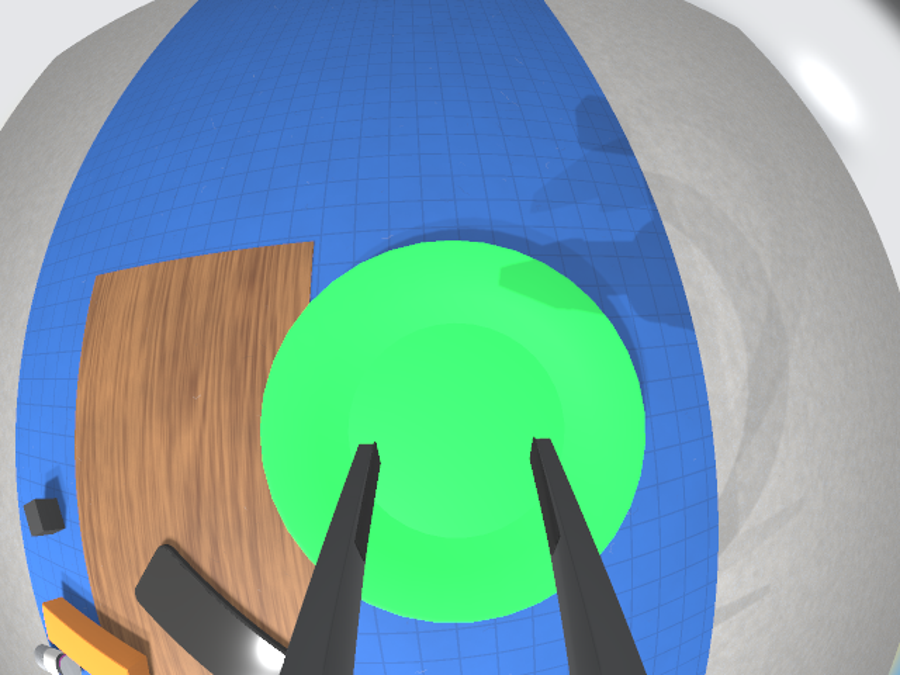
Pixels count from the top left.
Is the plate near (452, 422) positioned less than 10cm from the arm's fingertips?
No
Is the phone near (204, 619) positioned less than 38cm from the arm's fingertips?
Yes
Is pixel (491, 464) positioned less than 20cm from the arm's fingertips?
Yes
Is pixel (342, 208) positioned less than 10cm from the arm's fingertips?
No
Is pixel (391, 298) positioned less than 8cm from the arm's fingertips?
No
